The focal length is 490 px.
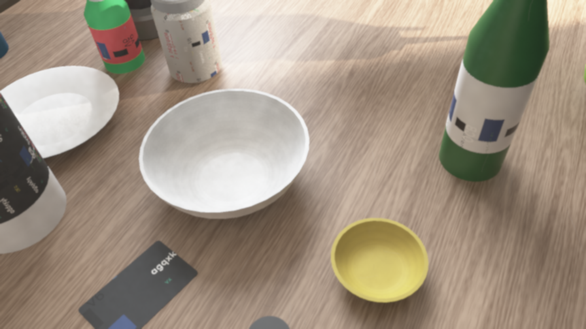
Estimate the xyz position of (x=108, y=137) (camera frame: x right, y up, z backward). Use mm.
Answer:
(-200, 29, -534)

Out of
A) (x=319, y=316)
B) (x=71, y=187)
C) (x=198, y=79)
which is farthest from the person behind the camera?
(x=198, y=79)

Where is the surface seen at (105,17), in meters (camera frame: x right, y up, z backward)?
(-0.210, 0.165, -0.553)

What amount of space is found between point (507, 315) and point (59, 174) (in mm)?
435

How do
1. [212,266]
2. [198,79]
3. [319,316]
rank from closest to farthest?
[319,316], [212,266], [198,79]

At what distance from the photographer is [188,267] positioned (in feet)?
1.38

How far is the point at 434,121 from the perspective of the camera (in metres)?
0.53

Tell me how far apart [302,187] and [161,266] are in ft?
0.49

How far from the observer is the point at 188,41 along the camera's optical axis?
53.8 centimetres

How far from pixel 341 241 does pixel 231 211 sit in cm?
9.5

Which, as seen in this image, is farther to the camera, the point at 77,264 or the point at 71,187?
the point at 71,187

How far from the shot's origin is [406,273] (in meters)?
0.40

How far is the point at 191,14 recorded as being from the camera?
0.52 meters

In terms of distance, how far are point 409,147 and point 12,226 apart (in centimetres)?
37.5

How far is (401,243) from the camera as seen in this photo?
1.366 ft

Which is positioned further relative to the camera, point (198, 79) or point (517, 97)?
point (198, 79)

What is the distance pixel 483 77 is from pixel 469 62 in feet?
0.06

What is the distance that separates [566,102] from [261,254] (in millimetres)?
370

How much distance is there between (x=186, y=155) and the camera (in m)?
0.49

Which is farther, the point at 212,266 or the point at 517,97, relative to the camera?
the point at 212,266

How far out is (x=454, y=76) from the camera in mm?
572

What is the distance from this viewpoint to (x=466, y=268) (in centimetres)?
40.9

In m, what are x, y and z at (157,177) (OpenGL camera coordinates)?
(-0.124, -0.012, -0.451)
